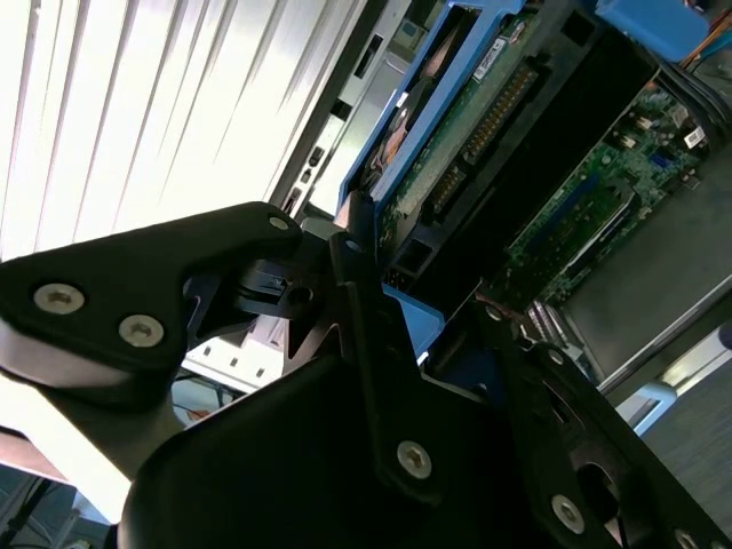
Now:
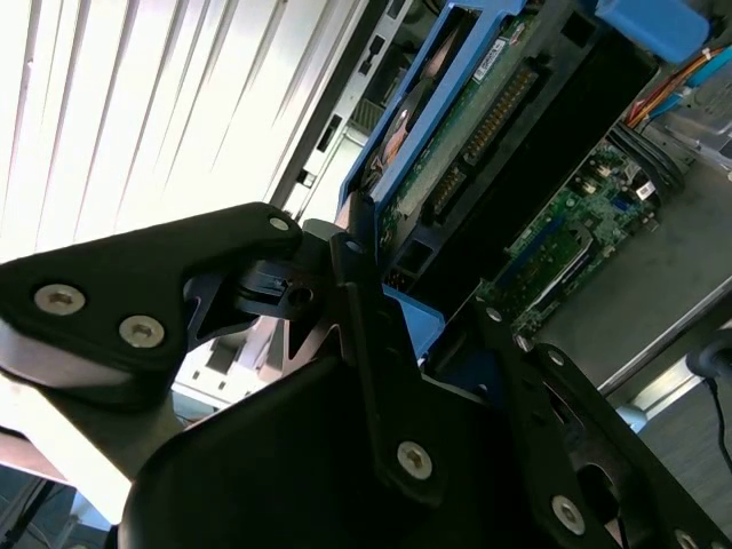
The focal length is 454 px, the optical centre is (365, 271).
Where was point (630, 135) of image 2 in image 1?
[682, 76]
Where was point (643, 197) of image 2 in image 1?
[690, 145]
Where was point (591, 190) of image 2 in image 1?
[631, 144]
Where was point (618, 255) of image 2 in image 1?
[654, 217]
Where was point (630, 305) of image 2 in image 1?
[671, 266]
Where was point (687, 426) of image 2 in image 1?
[697, 418]
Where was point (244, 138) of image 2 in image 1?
[263, 91]
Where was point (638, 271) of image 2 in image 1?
[679, 231]
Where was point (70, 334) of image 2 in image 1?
on the gripper
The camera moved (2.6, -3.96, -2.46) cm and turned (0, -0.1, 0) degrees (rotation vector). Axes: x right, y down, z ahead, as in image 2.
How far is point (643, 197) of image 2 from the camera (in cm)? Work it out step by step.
Match in image 1: (690, 145)
Lens distortion: small
With the camera's turn undone = (690, 145) rotated by (0, 0.1, 0) degrees = (691, 145)
Disparity in y = 145 - 197 = -52 px
Pixels from centre = 145 - 271 = -126 px
Depth = (focal length * move down - pixels from centre * move ahead) / disparity = (454 * (-3.96) - (-126) * (-2.46)) / (-52) = (-1797.84 - 309.96) / (-52) = -2107.8 / (-52) = 40.5 cm
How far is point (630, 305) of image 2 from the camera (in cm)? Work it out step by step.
Match in image 1: (671, 266)
Lens distortion: small
With the camera's turn undone = (671, 266) rotated by (0, 0.1, 0) degrees = (672, 266)
Disparity in x = 672 - 630 = 42 px
Pixels from centre = 672 - 365 = 307 px
Depth = (focal length * move right - pixels from centre * move ahead) / disparity = (454 * 2.6 - 307 * (-2.46)) / 42 = (1180.4 - (-755.22)) / 42 = 1935.62 / 42 = 46.1 cm
